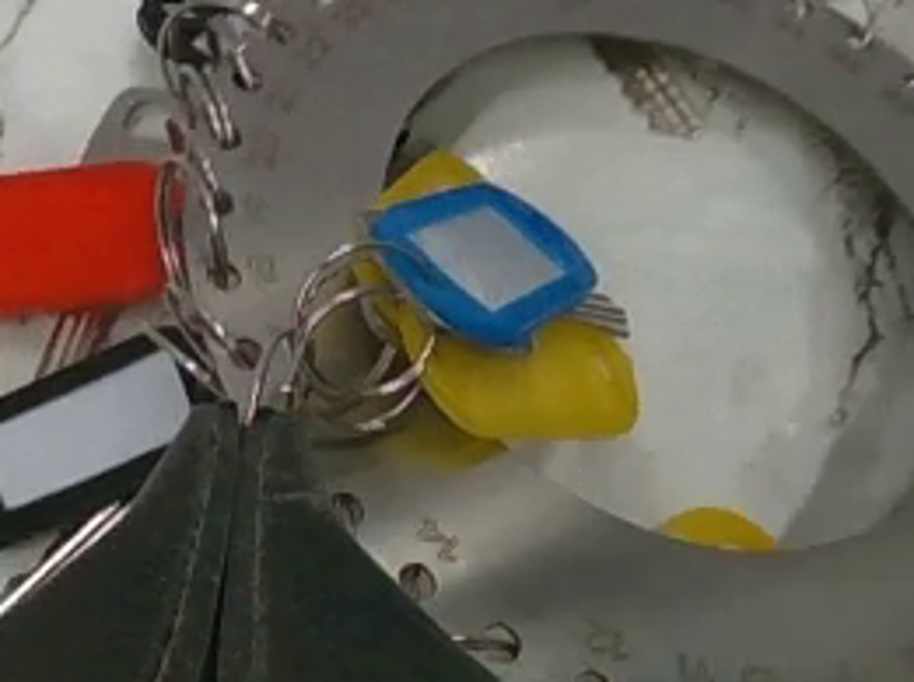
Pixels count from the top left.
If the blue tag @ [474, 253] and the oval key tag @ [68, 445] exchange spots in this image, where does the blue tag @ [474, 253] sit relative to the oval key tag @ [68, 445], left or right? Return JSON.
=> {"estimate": "left"}
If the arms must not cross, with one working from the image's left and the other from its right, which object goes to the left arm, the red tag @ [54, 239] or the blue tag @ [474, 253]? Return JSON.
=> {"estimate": "the red tag"}
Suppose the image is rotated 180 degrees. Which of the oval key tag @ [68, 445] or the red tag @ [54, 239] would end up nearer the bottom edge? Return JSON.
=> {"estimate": "the red tag"}
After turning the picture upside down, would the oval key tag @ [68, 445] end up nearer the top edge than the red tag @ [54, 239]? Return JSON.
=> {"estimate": "yes"}
